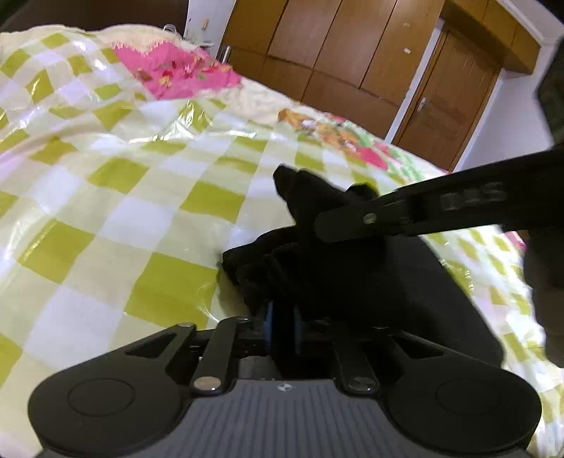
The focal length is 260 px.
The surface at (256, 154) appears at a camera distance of 39.0 cm.
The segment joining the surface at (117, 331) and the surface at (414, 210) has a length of 16.4 cm.
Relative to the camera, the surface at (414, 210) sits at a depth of 8.1 cm.
